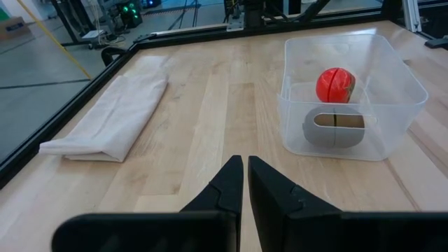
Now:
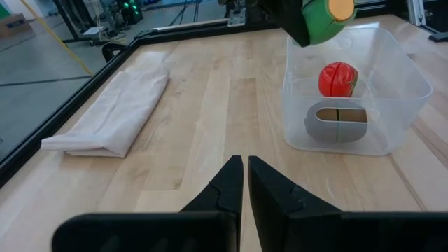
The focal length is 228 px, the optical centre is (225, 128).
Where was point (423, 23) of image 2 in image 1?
[418, 29]
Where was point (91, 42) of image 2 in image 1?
[90, 45]
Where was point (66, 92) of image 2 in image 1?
[64, 95]
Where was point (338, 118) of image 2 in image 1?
[335, 124]
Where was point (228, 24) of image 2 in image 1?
[227, 29]
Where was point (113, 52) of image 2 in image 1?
[112, 56]
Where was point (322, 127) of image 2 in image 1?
[320, 133]
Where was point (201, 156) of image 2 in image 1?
[199, 161]
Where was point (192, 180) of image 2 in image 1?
[191, 185]
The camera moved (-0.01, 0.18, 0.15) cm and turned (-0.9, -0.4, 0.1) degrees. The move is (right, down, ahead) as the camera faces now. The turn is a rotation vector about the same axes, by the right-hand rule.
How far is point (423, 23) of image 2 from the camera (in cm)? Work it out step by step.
Same point in image 1: (418, 29)
Lens distortion: small
Corrected for the turn = (418, 29) rotated by (0.9, 0.4, -0.1) degrees = (422, 24)
Parallax in x = 422 − 423 = -1 px, too small to triangulate
Depth by eye ≈ 50.7 cm
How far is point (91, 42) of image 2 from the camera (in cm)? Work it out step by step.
Same point in image 1: (90, 45)
Lens distortion: small
Corrected for the turn = (90, 45) rotated by (0.9, 0.4, -0.1) degrees = (91, 42)
Parallax in x = 91 − 91 = 0 px, too small to triangulate
Depth by eye ≈ 356.5 cm
